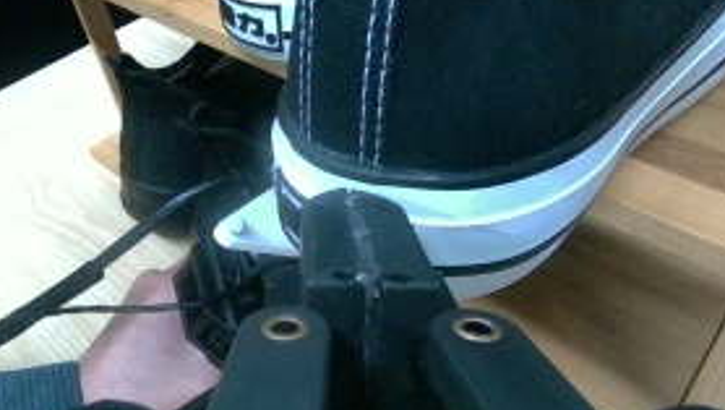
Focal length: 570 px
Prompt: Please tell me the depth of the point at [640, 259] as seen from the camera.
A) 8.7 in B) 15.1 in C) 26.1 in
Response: B

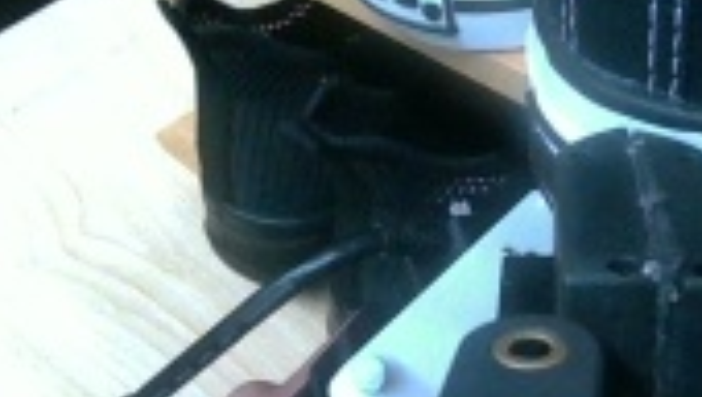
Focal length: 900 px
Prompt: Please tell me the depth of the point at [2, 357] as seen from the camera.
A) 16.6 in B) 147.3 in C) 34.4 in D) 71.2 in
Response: A

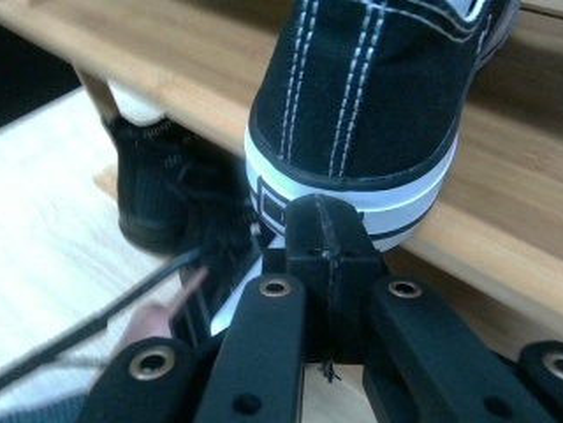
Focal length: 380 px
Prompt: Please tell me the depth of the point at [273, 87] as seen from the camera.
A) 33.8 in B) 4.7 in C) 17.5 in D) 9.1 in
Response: B

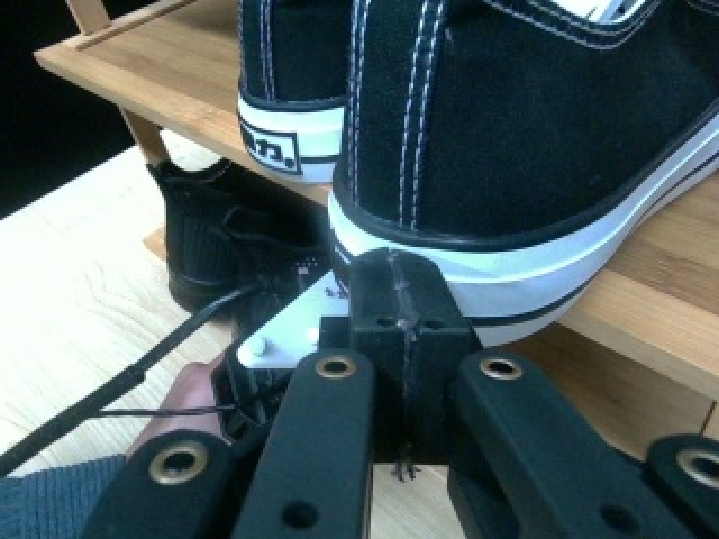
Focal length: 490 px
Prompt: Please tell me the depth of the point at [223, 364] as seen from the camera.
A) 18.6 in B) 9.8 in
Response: B

